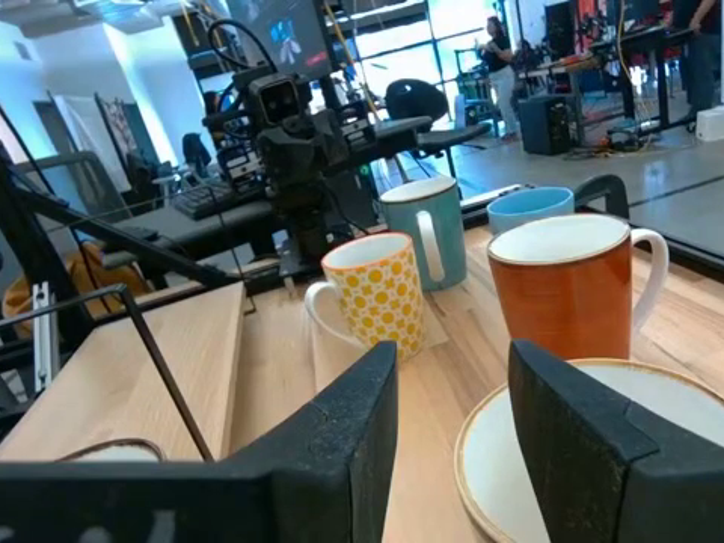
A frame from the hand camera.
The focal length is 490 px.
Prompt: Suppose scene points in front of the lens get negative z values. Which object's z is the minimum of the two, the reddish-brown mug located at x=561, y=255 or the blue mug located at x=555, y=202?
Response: The blue mug.

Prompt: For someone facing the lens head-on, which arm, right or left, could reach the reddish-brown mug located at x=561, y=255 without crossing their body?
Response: Left.

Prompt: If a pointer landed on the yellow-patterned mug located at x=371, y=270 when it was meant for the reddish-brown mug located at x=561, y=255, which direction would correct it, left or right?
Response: Right.

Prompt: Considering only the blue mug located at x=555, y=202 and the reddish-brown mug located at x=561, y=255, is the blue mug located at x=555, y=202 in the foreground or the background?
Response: The background.

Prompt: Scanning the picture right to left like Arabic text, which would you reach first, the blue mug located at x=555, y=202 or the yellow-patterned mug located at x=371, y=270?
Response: The blue mug.

